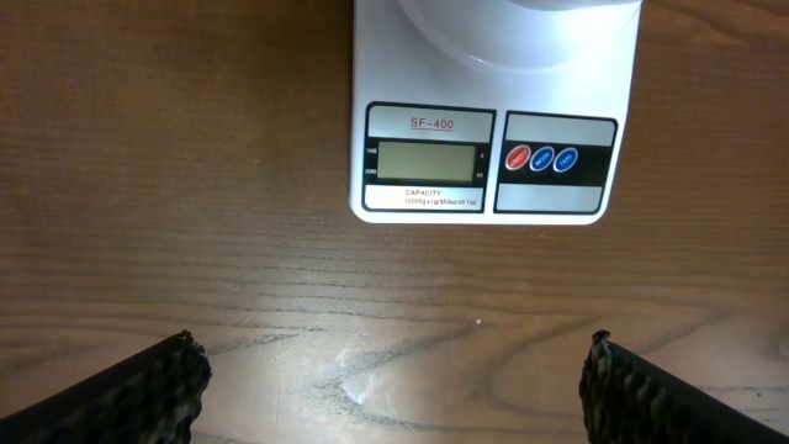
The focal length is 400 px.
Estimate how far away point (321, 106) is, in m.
0.21
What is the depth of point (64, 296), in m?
0.20
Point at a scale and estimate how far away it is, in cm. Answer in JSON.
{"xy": [491, 78], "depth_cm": 20.4}
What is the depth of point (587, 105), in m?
0.22
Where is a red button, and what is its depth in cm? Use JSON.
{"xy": [519, 156], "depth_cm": 21.8}
